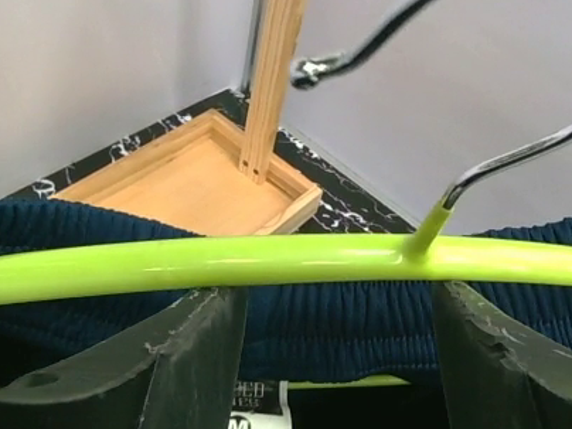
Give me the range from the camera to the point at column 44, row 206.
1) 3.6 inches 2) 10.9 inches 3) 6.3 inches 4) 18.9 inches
3

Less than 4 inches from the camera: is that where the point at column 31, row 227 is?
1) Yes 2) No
2

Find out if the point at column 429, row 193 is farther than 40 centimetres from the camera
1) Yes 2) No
1

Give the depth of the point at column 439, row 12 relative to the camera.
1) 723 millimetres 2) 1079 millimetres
1

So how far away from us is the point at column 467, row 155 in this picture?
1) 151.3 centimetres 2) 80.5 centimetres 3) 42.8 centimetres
2

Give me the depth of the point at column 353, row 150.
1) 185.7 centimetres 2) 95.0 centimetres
2

